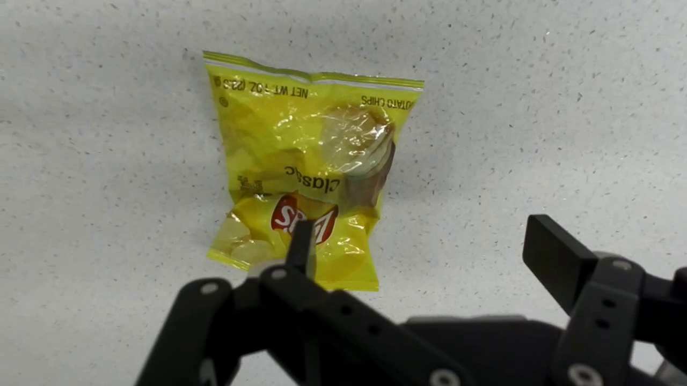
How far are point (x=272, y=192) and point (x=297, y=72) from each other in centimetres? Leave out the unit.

7.9

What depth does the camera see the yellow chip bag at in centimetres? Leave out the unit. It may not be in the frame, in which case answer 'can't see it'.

24.1

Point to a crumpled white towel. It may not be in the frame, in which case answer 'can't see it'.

can't see it

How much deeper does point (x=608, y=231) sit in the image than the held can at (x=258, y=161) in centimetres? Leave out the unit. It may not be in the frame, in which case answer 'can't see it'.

can't see it

